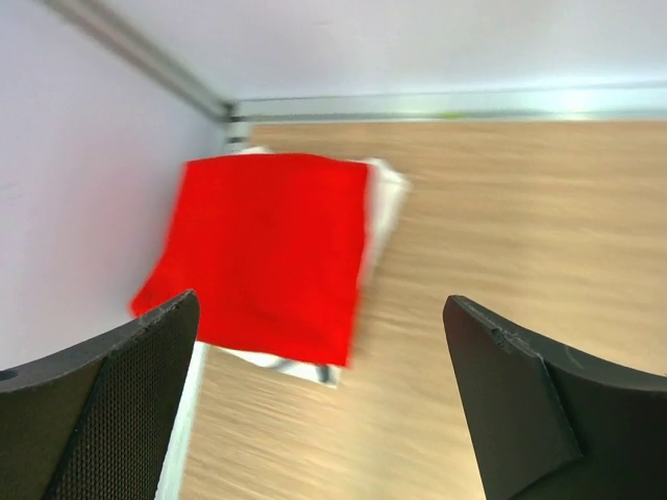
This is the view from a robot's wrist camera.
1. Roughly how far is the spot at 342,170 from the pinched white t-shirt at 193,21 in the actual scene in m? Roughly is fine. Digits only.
not in frame
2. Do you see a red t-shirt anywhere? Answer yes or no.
yes
